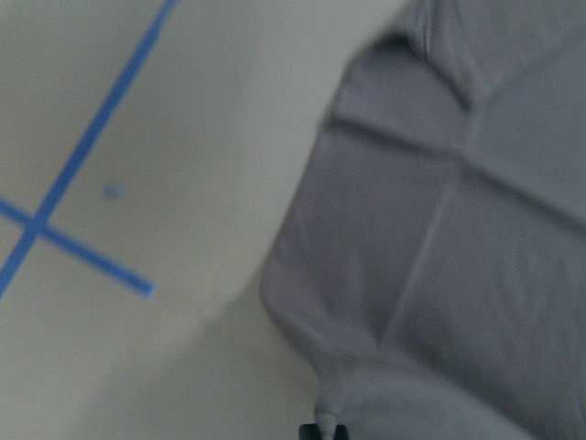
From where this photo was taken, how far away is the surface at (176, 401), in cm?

Approximately 30.4 cm.

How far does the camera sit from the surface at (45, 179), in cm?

30.3 cm, roughly.

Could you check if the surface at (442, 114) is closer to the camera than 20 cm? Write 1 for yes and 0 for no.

0

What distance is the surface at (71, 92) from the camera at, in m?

It's about 0.307 m away.

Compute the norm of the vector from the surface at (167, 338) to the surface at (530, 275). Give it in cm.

It comes to 27.9 cm.

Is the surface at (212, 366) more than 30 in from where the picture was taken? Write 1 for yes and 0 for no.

0

